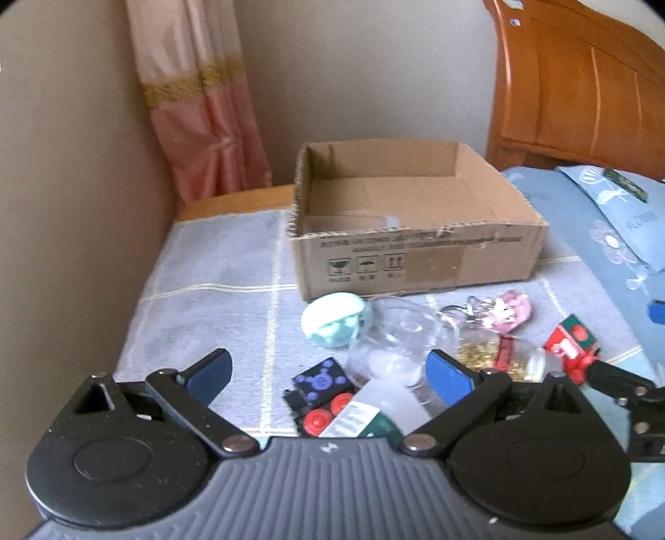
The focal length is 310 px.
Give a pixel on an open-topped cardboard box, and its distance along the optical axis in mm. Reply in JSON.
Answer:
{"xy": [415, 249], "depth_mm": 259}

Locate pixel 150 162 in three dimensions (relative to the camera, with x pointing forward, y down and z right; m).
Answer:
(0.592, -0.269, -0.411)

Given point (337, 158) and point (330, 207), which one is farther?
point (337, 158)

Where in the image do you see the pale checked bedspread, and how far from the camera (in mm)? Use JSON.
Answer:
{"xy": [216, 266], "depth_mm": 340}

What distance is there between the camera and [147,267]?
0.61 m

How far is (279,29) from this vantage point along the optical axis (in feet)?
2.18

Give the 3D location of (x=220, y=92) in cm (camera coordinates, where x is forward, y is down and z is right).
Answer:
(53.7, -39.3, -22.6)

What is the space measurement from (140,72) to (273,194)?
16.97 inches

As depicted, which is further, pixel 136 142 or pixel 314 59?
pixel 314 59

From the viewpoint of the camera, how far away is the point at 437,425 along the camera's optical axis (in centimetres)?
6.6

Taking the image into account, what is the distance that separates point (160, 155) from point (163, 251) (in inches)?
16.18

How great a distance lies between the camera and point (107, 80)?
0.39 metres

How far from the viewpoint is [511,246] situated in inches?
10.28

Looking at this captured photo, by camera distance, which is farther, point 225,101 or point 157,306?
point 225,101

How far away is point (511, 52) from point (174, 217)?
1007 millimetres

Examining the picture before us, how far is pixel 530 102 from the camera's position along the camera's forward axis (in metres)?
0.61

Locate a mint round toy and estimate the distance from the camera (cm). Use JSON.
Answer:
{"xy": [332, 320], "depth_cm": 25.7}

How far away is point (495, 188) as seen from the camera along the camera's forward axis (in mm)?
347

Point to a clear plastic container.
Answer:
(398,344)

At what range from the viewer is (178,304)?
0.30 metres

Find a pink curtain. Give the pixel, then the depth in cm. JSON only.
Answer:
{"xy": [199, 104], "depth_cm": 53.0}

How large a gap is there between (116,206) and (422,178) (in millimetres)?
568
